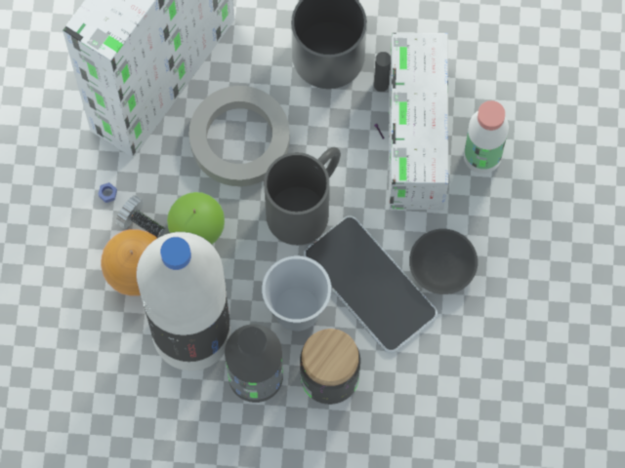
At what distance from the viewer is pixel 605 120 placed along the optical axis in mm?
2573

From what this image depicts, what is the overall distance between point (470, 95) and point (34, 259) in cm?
53.4

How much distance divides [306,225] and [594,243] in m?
0.33

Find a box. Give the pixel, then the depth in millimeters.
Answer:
(418, 121), 2472 millimeters

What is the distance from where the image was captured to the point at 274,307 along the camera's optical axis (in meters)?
2.49

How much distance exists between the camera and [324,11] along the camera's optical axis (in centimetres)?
257.4

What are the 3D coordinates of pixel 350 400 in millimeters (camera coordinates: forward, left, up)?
(2474, -42, -184)

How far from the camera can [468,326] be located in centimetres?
250.0

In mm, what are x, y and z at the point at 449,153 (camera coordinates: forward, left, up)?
(2561, -157, 92)

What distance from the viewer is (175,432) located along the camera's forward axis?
246.4cm

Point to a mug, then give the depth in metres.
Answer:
(299,195), 2.542 metres

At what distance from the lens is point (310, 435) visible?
246.2 centimetres

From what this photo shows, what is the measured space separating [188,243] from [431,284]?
0.37 metres

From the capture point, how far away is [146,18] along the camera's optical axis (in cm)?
230.2

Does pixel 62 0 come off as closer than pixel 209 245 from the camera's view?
No

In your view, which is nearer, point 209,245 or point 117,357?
point 209,245

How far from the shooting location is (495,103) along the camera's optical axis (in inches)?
95.82

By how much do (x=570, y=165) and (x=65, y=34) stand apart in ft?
2.04
